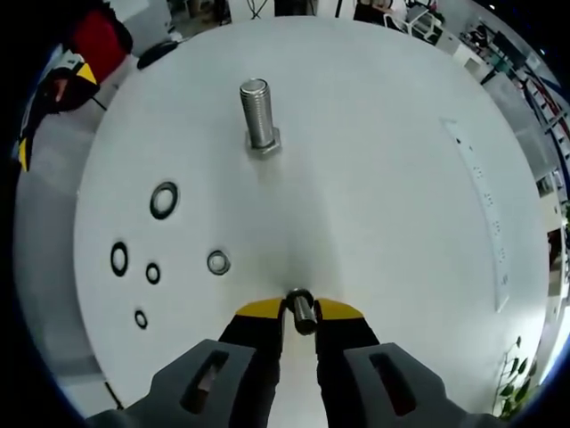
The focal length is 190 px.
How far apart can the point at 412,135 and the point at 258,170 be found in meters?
0.17

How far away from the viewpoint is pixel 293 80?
183 mm

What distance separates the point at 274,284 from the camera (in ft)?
0.42

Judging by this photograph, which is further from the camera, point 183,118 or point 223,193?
point 183,118

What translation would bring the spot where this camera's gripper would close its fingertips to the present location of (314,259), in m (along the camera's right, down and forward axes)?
(0.013, -0.032, 0.009)

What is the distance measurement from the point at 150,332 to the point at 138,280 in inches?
1.96

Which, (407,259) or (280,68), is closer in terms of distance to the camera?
(407,259)

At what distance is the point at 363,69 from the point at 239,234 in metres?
0.28

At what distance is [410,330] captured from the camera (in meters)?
0.12

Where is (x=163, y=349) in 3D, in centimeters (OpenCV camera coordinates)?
(-11.5, 11.8, 10.9)

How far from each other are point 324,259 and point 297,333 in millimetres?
59

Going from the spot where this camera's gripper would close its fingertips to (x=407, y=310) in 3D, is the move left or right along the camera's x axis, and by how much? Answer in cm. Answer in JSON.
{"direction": "right", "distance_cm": 9.3}

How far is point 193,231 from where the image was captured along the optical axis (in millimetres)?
137

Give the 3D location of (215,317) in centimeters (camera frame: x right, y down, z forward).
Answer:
(-5.7, 7.6, 12.1)

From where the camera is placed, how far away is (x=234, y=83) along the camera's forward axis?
0.18 metres

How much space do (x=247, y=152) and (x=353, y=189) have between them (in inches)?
3.75

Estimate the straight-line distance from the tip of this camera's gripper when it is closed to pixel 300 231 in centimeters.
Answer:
5.4

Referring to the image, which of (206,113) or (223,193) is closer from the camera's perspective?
(223,193)

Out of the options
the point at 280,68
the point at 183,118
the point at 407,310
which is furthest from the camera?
the point at 280,68

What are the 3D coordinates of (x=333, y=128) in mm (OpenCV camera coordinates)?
(40, -85, 164)

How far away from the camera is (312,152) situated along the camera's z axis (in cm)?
15.6

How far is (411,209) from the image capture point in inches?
5.74

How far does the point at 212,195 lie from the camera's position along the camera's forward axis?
145 mm

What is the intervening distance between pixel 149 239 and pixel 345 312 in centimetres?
16.5

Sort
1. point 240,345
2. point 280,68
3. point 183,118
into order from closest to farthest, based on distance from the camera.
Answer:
point 240,345 < point 183,118 < point 280,68

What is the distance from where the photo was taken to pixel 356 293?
128mm

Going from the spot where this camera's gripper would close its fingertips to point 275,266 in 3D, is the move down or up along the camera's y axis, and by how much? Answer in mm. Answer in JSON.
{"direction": "up", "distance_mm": 27}
